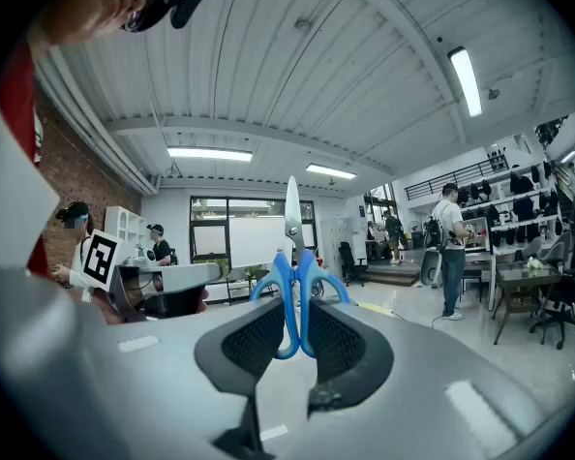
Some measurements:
Question: How far apart are pixel (334, 143) and pixel (207, 151) in real space, point to point? (Unit: cm) Number only.
Answer: 202

Question: What is the direct line distance between pixel (219, 128) and pixel (197, 251)? (Unit: cm) Number only.
Answer: 281

Question: Along the viewing direction, how far away is pixel (324, 91)? (Unit: cm) Number only.
Answer: 123

Question: What's the camera depth reading for pixel (207, 151)? (Unit: cm) Number only.
Answer: 167

Question: How far does the camera sit from pixel (197, 251)? (Unit: cm) Number only.
Answer: 326

Question: From this vantage point, how far off is pixel (219, 128)? (Unit: cm) Number only.
Answer: 154

Question: What's the distance from my viewpoint to pixel (226, 169)? (Unit: cm) Number only.
Answer: 285

